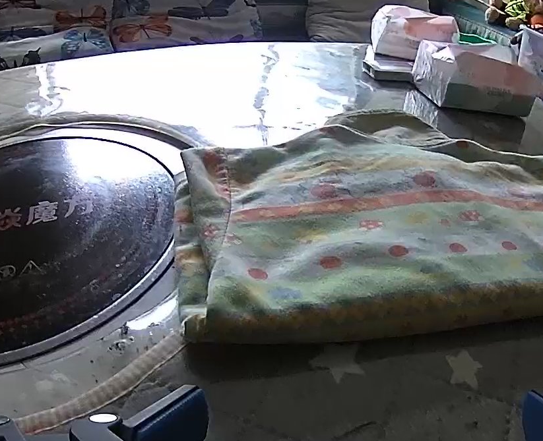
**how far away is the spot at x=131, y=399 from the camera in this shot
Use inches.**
7.3

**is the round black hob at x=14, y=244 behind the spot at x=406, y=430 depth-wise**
Yes.

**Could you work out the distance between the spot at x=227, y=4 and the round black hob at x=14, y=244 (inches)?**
69.4

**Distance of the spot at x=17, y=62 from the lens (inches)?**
57.3

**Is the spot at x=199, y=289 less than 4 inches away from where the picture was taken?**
No.

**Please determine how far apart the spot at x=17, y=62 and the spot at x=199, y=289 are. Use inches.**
63.0

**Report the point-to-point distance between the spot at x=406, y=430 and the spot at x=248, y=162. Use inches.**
7.5

